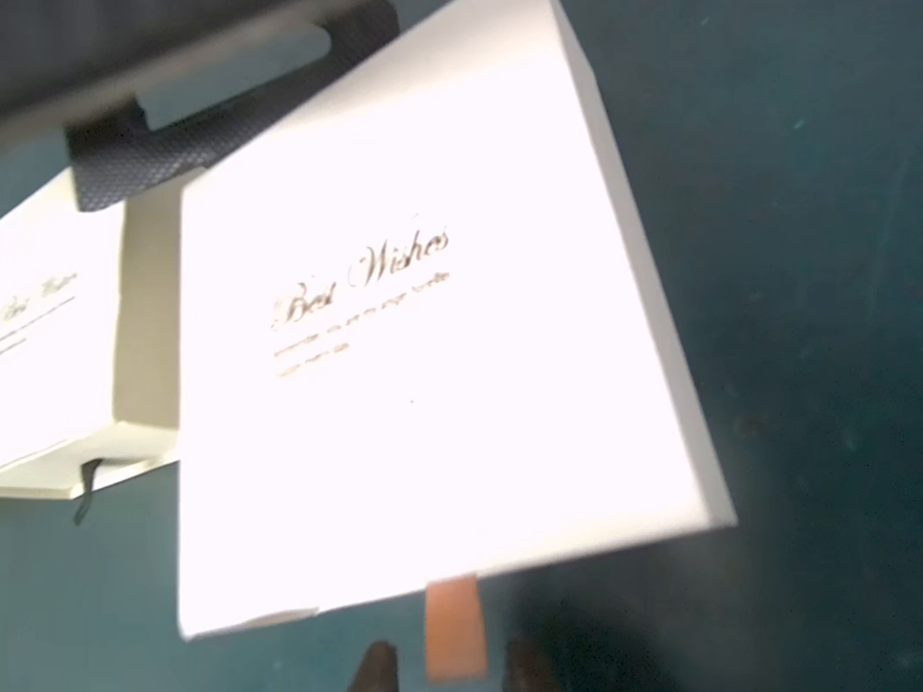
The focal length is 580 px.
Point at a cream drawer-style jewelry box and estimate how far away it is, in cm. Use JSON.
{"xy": [426, 343], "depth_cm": 9.4}
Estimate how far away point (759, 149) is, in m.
0.11
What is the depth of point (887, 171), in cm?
10.2
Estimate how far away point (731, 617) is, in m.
0.10
